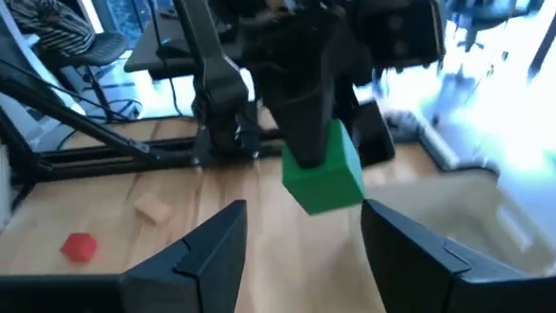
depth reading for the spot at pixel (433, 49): 19.0cm.
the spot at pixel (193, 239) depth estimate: 7.4cm.
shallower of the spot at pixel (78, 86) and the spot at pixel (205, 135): The spot at pixel (205, 135).
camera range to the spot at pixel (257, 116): 66.2cm.
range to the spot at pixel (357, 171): 16.4cm.
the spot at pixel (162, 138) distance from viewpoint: 65.2cm.
